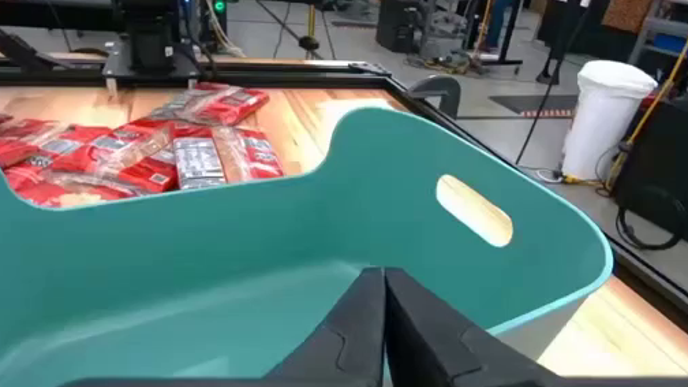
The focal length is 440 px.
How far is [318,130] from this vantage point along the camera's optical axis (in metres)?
0.564

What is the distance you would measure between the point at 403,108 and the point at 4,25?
2.476 feet

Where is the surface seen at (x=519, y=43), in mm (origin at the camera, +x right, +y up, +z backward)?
(2172, 1855, -5477)

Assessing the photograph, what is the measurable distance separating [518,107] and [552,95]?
2.333ft

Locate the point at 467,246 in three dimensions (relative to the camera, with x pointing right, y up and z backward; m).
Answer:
(0.070, -0.030, -0.248)

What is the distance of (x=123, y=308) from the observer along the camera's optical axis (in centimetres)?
25.2

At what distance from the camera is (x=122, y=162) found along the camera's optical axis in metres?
0.400

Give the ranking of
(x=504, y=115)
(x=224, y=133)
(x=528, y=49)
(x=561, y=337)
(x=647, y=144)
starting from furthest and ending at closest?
(x=528, y=49) > (x=504, y=115) > (x=647, y=144) > (x=224, y=133) > (x=561, y=337)

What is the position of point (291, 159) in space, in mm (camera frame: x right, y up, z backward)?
(-57, 37, -483)

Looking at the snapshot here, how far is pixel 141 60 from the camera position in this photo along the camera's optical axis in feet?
2.044

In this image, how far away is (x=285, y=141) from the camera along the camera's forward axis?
0.523 m

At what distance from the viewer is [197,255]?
0.261 metres

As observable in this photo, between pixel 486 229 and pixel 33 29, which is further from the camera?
pixel 33 29

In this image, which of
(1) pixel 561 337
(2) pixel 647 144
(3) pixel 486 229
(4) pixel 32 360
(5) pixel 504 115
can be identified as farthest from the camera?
(5) pixel 504 115

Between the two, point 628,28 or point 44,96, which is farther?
point 628,28

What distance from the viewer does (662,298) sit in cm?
32.7

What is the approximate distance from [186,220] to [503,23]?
5.258 m

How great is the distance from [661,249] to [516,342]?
7.494 feet

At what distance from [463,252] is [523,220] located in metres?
0.042

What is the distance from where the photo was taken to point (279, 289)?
284mm

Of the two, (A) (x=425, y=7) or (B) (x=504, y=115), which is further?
(A) (x=425, y=7)

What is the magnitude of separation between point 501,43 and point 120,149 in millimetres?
5257

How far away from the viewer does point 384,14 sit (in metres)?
5.391
